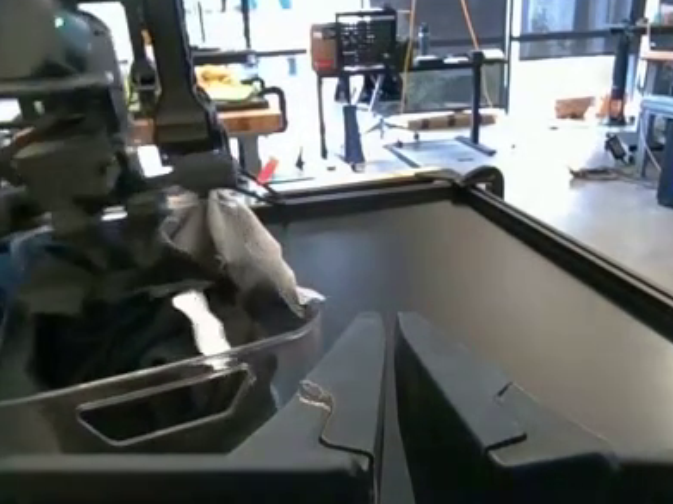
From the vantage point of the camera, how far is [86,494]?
0.033 meters

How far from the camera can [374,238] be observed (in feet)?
2.130

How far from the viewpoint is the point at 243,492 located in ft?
0.109

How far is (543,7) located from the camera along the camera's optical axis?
11.219 feet

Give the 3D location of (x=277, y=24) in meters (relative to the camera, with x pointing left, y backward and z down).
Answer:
(0.327, -3.137, -1.278)

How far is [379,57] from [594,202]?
4.315ft

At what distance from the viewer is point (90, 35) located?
315 mm

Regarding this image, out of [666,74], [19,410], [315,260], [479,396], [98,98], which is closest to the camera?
[479,396]

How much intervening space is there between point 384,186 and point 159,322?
0.467 meters

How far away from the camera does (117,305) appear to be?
36.6 centimetres

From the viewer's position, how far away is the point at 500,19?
11.151 ft

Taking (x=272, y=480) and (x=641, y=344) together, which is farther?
(x=641, y=344)

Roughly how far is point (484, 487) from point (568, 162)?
3.570 meters

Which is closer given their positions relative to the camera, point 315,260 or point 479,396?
point 479,396

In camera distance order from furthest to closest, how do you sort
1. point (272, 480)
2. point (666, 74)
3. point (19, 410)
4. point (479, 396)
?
point (666, 74), point (19, 410), point (479, 396), point (272, 480)

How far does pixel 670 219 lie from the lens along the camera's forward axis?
8.431 ft

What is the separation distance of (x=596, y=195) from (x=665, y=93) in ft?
2.383

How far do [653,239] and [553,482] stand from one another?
2.665 metres

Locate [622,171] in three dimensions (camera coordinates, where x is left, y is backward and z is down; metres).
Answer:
(-1.603, -3.084, -0.454)

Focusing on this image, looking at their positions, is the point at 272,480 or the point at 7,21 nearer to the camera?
the point at 272,480

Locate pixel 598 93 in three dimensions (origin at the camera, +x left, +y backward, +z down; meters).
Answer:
(-1.727, -3.627, -1.045)

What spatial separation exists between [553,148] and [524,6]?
0.897 meters

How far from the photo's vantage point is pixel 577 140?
3429 millimetres
